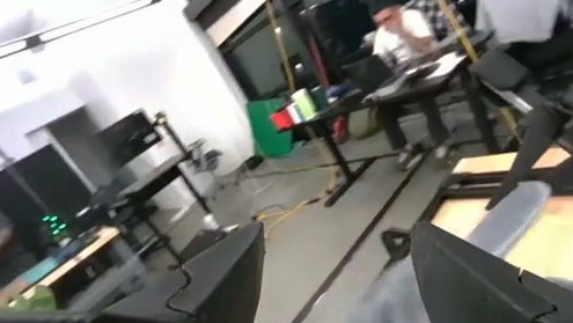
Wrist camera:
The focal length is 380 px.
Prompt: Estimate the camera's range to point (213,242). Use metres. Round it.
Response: 3.6

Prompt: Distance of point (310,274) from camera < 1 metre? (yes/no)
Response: No.

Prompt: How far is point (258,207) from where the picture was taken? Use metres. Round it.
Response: 4.5

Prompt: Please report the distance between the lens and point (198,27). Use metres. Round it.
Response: 5.2

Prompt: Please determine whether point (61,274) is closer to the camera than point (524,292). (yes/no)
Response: No.

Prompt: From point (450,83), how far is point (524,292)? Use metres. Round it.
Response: 2.4

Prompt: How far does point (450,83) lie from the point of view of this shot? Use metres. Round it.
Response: 2.2

